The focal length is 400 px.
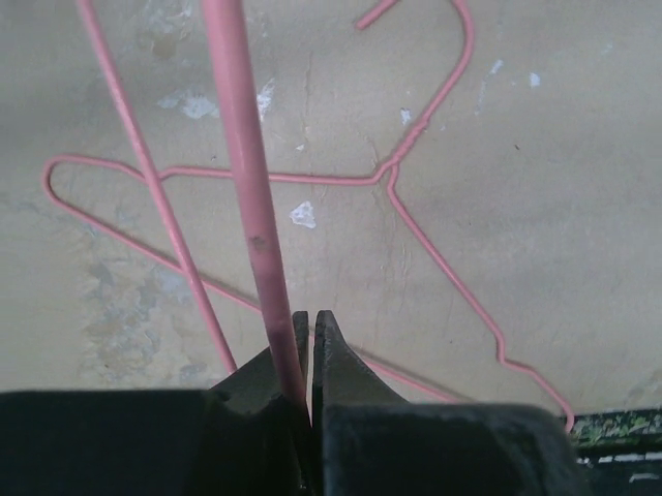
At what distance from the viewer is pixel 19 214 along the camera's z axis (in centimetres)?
27.8

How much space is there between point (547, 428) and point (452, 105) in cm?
22.3

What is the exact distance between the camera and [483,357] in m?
0.278

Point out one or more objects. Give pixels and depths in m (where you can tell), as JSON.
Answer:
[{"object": "held pink hanger", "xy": [243, 176]}, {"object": "tan speckled tabletop", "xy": [558, 124], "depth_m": 0.224}]

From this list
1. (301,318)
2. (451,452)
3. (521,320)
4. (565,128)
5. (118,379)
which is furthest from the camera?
(118,379)

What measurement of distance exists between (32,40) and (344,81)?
0.619 ft

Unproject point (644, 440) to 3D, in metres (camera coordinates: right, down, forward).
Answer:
(0.223, 0.137, 0.288)

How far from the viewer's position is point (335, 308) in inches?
10.91

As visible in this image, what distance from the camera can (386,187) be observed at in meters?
0.245

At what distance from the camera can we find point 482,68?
0.219m

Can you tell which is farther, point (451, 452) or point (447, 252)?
point (447, 252)

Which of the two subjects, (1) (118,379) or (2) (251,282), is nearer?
(2) (251,282)

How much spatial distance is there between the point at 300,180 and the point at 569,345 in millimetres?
210

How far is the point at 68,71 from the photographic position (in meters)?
0.242

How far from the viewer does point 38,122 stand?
0.254 m

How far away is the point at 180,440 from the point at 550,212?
256mm

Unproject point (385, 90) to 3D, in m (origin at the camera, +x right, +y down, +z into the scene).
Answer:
(0.028, -0.092, 0.228)

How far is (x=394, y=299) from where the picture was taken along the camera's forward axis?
0.887ft
